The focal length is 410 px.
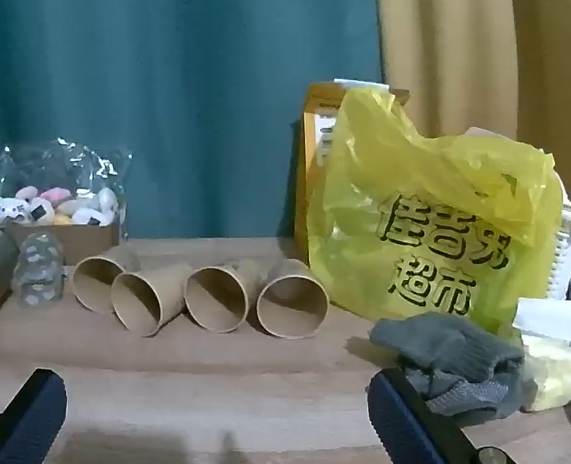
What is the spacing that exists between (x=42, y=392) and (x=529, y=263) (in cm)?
42.6

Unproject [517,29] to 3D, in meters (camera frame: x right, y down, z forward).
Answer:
(0.438, -0.369, 0.604)

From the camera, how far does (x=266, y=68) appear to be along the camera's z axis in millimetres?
602

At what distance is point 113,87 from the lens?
0.59 meters

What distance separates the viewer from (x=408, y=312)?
1.451 ft

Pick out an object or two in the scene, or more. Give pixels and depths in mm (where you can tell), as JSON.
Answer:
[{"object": "yellow plastic bag", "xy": [430, 227], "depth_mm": 452}, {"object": "clear patterned cup", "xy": [37, 271]}]

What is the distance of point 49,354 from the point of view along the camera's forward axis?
367 mm

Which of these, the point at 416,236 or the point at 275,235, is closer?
the point at 416,236

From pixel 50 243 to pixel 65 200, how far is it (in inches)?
4.36

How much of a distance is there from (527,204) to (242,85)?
0.45m

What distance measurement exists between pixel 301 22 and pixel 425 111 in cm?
25.2

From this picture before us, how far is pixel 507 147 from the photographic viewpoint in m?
0.36

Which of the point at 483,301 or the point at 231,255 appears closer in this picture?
the point at 483,301

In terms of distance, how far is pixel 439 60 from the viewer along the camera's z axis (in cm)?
61.3

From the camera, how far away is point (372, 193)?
0.48 metres

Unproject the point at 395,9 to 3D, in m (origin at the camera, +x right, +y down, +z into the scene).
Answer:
(0.195, -0.368, 0.599)

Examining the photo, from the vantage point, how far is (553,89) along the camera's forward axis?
22.97 inches

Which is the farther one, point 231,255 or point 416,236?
point 231,255
